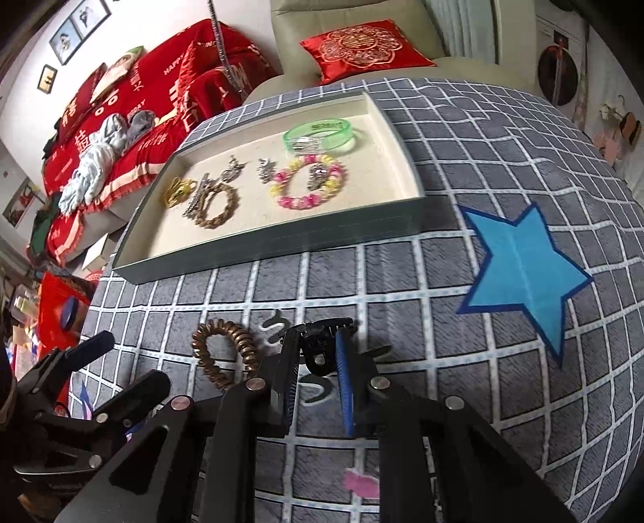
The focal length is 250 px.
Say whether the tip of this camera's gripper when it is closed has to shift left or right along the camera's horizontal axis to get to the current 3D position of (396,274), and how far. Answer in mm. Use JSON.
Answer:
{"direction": "right", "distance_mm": 50}

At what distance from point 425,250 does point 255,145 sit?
0.819ft

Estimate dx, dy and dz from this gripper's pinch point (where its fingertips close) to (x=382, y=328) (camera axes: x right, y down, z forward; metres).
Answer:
(0.038, -0.006, 0.009)

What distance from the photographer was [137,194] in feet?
3.189

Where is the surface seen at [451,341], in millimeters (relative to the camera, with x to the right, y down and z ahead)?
(77, 38, 122)

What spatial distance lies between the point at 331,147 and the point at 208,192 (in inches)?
5.53

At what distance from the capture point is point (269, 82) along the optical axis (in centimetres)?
65.2

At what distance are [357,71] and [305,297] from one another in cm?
82.7

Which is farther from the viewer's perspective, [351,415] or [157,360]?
[157,360]

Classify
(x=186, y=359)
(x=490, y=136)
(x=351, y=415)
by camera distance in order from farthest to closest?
(x=490, y=136) → (x=186, y=359) → (x=351, y=415)

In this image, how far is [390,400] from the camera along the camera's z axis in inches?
2.67

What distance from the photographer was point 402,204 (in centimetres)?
13.7

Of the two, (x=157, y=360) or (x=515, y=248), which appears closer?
(x=515, y=248)

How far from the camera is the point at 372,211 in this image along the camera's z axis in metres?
0.141

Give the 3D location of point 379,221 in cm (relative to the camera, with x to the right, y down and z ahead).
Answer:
(4.0, -3.3, 15.0)

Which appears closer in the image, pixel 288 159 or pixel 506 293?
pixel 506 293

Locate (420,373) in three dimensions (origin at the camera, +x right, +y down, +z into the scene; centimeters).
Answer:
(5.7, 5.4, 11.9)

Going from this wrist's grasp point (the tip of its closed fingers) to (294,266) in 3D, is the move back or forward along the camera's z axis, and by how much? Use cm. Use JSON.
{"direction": "forward", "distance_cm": 4.6}

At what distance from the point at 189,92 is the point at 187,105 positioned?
0.053 metres

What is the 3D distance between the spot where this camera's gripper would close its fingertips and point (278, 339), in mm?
33

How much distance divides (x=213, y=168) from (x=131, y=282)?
0.177 metres

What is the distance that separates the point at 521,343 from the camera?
10.6cm

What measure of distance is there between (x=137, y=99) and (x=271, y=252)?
5.813ft

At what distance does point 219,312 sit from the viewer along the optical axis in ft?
0.568

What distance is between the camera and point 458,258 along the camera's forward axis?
0.476 ft

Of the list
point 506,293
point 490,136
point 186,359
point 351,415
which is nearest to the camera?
point 351,415

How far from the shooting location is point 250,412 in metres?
0.065
